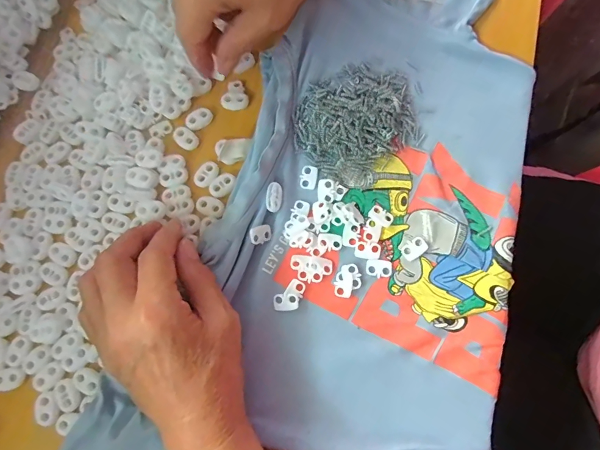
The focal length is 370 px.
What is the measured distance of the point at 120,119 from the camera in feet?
0.99

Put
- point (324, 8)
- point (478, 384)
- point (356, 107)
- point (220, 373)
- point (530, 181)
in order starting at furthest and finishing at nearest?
point (530, 181) > point (324, 8) > point (356, 107) > point (478, 384) > point (220, 373)

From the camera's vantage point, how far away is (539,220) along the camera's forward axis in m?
0.44

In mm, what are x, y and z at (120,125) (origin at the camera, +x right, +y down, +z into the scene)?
(-146, -81, 302)

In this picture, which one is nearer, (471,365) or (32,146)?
(471,365)

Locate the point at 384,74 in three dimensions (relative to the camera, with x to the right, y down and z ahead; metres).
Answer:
(0.070, -0.124, 0.308)

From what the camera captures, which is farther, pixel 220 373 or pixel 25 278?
pixel 25 278

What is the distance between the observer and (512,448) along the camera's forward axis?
41.7cm

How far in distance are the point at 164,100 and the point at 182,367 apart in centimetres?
20.7

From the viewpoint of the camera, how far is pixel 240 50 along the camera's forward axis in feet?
0.86

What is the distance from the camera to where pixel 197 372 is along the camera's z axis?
217mm

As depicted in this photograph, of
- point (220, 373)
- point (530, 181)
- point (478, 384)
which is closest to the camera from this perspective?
point (220, 373)

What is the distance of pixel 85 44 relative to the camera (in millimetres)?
326

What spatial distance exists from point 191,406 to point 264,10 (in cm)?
24.0

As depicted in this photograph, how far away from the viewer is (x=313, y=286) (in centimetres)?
27.5

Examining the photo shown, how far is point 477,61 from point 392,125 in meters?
0.09

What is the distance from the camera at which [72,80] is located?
312mm

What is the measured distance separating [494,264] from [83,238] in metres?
0.31

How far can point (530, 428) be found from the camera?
42.2 cm

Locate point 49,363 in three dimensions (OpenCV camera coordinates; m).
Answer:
(-0.179, 0.098, 0.265)

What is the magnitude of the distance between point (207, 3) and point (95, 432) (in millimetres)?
282

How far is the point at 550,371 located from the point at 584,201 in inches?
7.84
